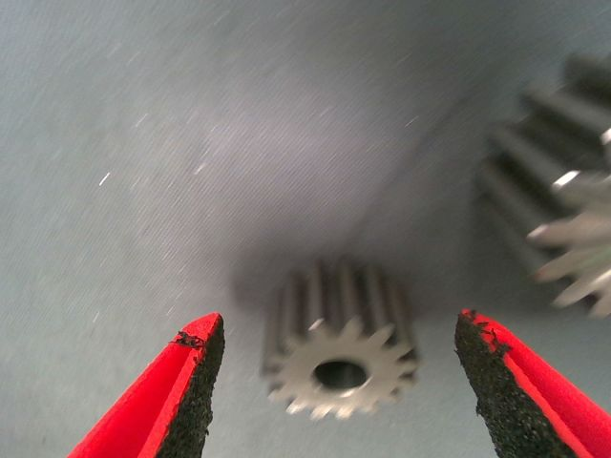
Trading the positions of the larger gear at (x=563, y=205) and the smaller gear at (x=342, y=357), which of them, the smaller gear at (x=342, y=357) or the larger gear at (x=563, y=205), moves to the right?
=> The smaller gear
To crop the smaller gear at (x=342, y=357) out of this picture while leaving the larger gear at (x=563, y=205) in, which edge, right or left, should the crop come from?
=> Left
